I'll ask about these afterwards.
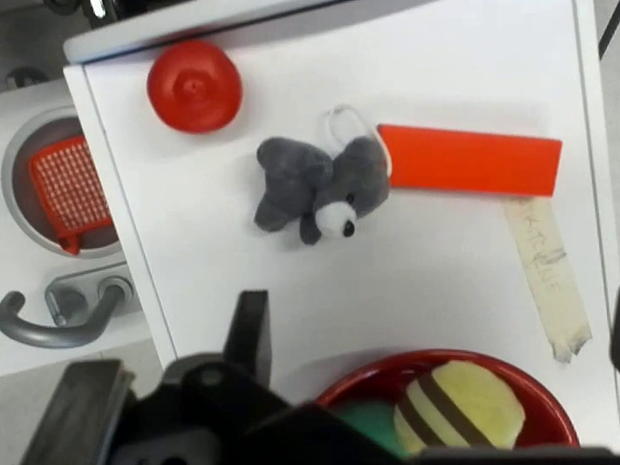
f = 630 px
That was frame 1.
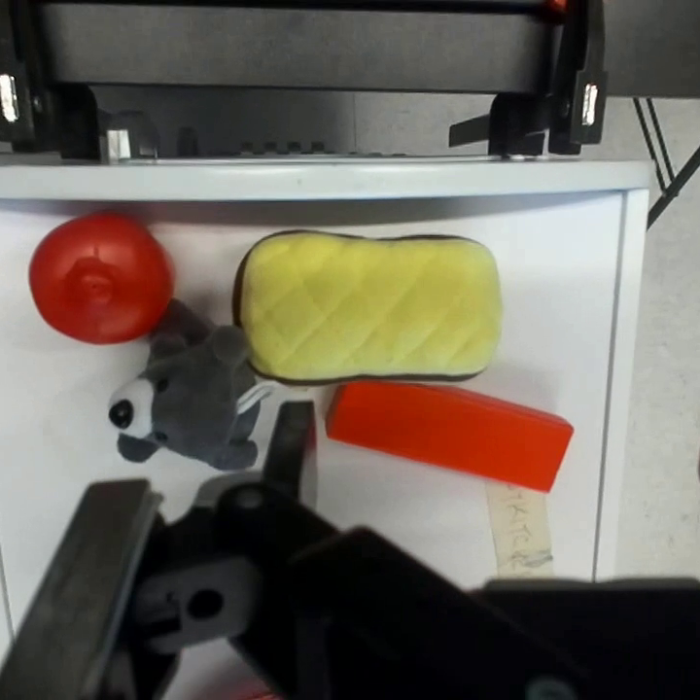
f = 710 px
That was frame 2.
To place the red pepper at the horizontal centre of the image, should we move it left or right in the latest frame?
right

